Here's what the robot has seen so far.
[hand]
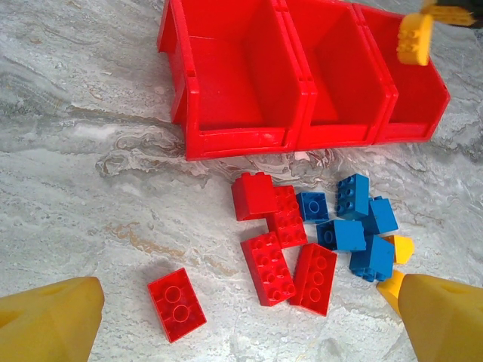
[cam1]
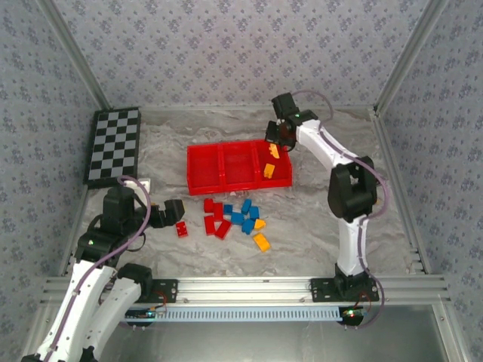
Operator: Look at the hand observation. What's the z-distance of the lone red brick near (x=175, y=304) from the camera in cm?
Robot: 23.6
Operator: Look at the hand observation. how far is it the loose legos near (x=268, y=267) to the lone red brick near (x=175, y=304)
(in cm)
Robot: 9.0
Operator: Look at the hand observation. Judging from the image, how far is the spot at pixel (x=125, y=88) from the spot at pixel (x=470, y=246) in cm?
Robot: 51.1
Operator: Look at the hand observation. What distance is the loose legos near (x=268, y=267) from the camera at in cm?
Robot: 27.8
